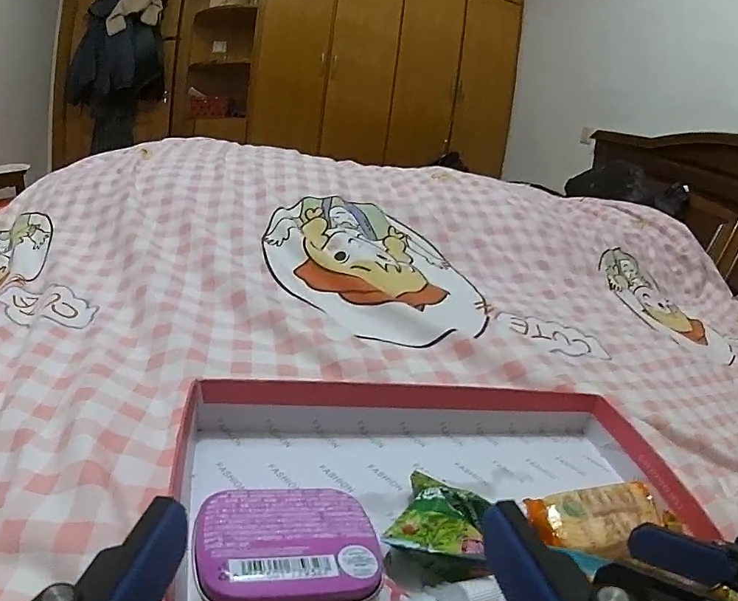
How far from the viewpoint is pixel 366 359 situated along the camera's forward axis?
347 millimetres

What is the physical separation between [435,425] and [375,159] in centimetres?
251.9

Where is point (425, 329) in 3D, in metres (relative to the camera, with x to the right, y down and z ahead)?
(0.053, 0.026, 0.420)

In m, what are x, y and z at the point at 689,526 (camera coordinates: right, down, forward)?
(0.200, 0.122, 0.198)

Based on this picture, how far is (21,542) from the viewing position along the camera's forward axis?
0.410 ft

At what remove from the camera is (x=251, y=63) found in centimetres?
230.3

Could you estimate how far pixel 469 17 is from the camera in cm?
240.1

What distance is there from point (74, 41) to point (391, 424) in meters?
3.426

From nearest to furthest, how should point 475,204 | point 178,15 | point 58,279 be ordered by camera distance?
point 58,279 → point 475,204 → point 178,15

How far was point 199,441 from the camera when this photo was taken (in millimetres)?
219

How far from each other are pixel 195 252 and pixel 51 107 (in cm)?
307.7

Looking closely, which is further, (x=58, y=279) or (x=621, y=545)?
(x=58, y=279)

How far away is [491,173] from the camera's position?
110.83 inches

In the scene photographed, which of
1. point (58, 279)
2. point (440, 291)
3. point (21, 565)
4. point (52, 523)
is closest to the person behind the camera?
point (21, 565)

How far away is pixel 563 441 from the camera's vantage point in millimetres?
292

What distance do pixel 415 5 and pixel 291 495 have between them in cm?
287.9

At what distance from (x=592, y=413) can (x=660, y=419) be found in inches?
4.41

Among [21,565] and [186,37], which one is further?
[186,37]

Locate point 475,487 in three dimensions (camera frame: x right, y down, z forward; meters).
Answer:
(0.060, 0.101, 0.230)

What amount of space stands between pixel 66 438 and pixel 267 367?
0.164 meters

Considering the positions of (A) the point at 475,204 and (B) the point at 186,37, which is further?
(B) the point at 186,37

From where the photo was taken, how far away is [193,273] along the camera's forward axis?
448 mm

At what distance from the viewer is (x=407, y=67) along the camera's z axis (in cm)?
245.0
